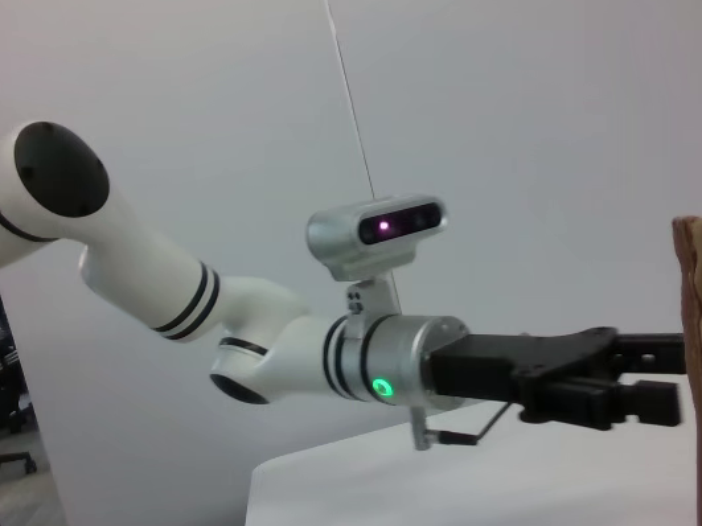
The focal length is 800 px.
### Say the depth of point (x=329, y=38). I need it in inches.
33.1 in

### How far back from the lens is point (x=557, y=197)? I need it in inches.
34.6 in

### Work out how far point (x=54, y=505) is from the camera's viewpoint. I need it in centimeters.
318.7 cm

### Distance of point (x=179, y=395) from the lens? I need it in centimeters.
85.6 cm

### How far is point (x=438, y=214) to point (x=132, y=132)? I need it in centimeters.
41.6 cm

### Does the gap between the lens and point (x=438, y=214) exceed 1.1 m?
No

